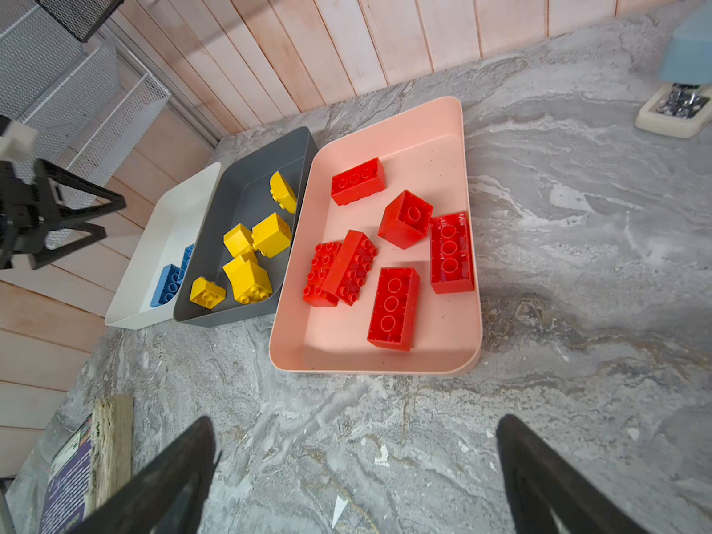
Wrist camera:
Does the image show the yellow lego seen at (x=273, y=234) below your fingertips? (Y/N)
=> N
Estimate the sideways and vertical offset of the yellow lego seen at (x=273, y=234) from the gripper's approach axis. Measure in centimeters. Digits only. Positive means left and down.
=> +9.7, +5.0
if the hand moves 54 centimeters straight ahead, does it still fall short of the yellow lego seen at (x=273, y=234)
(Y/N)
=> N
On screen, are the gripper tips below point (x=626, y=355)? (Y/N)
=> Y
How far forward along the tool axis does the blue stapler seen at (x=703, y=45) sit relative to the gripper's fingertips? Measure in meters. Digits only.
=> 0.161
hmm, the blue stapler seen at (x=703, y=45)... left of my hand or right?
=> right
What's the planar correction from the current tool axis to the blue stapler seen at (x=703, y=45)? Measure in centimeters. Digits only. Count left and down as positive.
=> -22.2, -11.7
